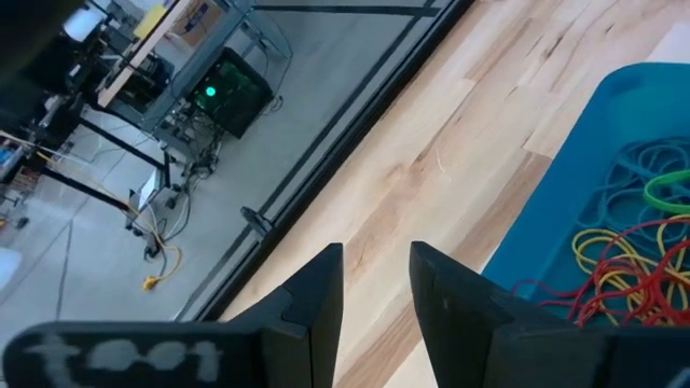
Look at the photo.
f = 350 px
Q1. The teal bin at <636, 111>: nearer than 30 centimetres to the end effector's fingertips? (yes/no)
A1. Yes.

